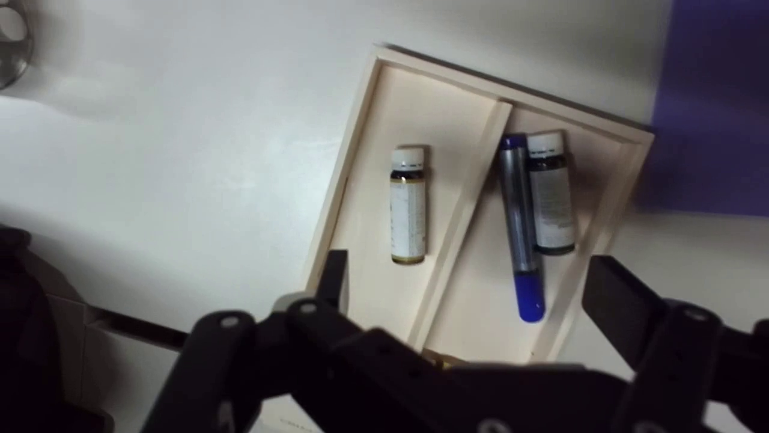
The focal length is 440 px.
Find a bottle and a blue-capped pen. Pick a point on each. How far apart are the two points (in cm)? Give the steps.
Bottle: at (551, 195), depth ≈ 28.3 cm
Blue-capped pen: at (517, 217), depth ≈ 29.3 cm
Gap in the image plane ≈ 2.3 cm
Depth gap = 29.3 - 28.3 = 1.0 cm
Total distance = sqrt(gap in the image plane^2 + depth gap^2) = sqrt(2.3^2 + 1.0^2) = 2.5 cm
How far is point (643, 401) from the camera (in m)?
0.08
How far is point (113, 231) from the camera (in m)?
0.35
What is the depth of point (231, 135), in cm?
32.4
